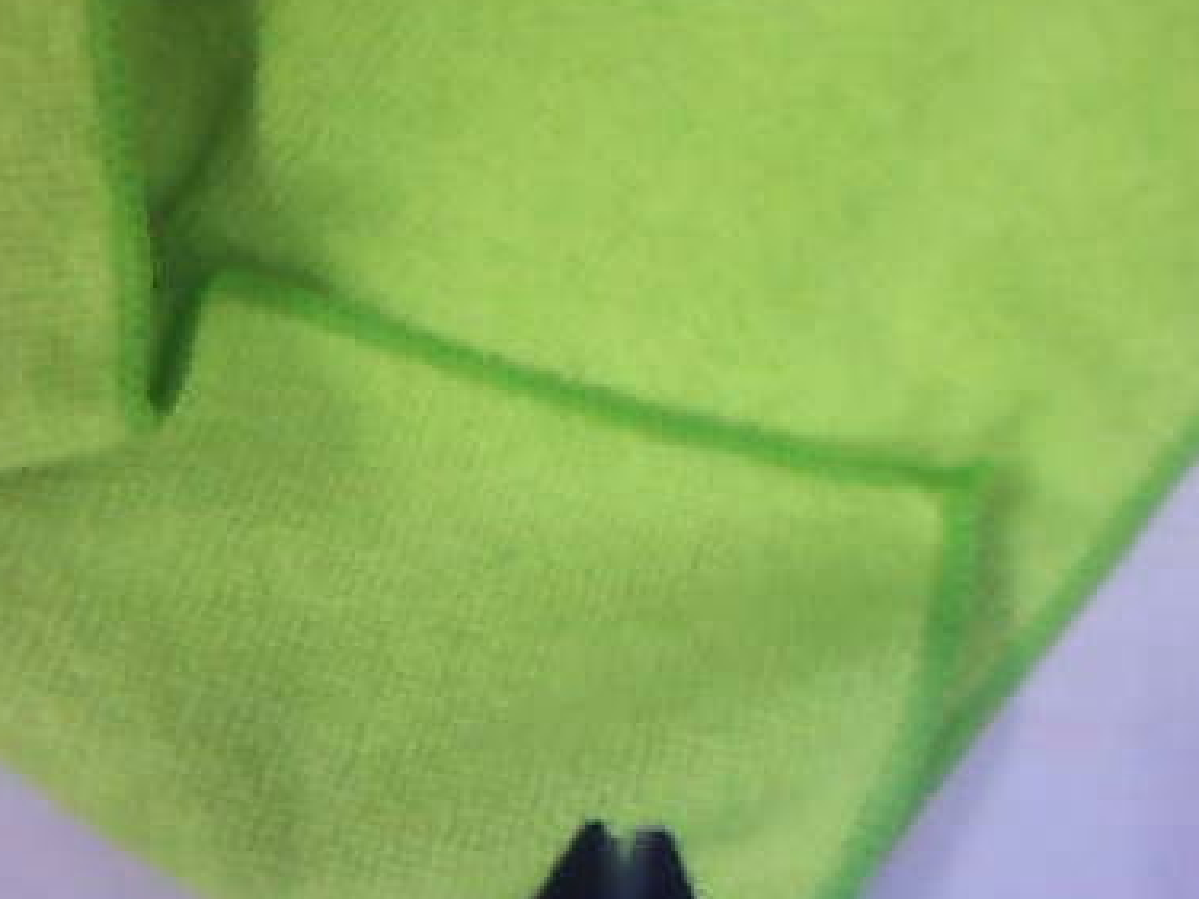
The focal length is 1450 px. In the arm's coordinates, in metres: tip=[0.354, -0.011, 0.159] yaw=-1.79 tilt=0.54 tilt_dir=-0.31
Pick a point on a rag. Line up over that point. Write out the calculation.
Rag: at (577, 427)
Going straight down, the gripper lands at: (656, 558)
Offset right in the picture: about -0.012 m
Offset up in the picture: about 0.018 m
Picture right, in the arm's axes = (cos(yaw), sin(yaw)) = (cos(-1.79), sin(-1.79)) = (-0.217, -0.976)
Picture up, in the arm's axes = (-sin(yaw), cos(yaw)) = (0.976, -0.217)
Move = offset right * picture right + offset up * picture up = -0.012 * (-0.217, -0.976) + 0.018 * (0.976, -0.217) = (0.020, 0.008) m
Target = tip + move = (0.354, -0.011) + (0.020, 0.008) = (0.374, -0.003) m
Distance to move = sqrt(0.020^2 + 0.008^2) = 0.022 m
Lined up before the move (within 0.02 m)? 0.022 >= 0.02, so no
